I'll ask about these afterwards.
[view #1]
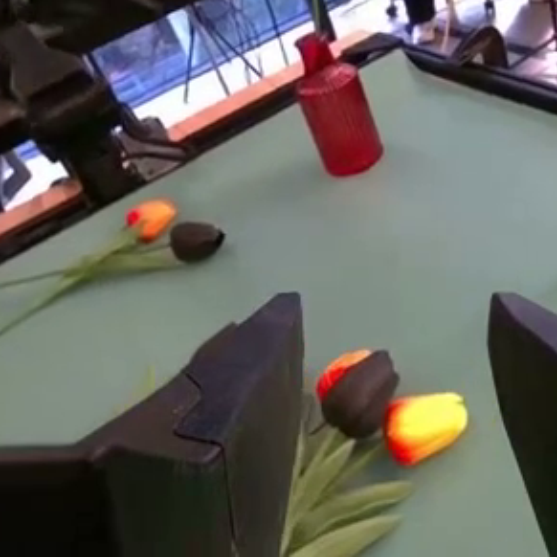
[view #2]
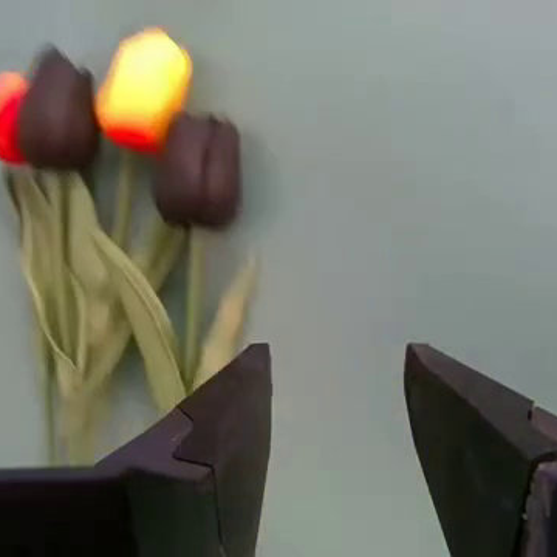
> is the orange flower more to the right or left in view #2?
left
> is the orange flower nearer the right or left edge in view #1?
right
